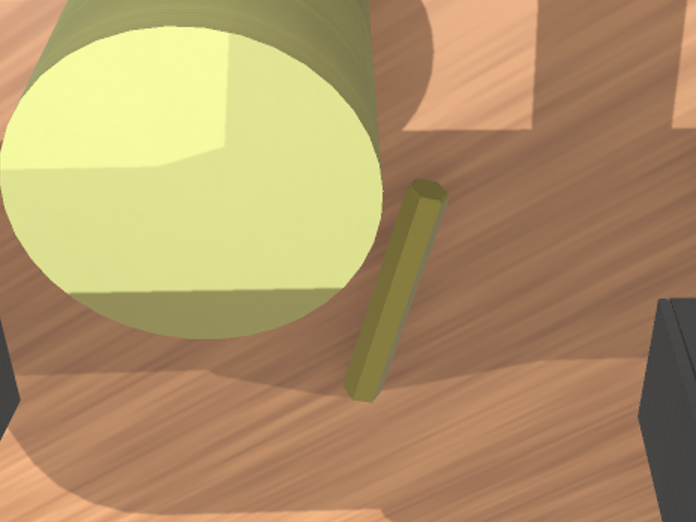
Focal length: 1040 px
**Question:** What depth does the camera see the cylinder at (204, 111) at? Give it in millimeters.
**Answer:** 80 mm

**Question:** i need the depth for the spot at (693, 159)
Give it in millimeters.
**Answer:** 130 mm

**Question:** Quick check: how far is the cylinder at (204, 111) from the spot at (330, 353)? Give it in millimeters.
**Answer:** 74 mm

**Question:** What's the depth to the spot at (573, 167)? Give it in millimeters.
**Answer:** 130 mm

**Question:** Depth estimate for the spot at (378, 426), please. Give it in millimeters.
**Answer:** 159 mm

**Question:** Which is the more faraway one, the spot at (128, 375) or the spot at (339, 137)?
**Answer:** The spot at (128, 375)

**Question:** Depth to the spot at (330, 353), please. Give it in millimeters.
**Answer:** 149 mm

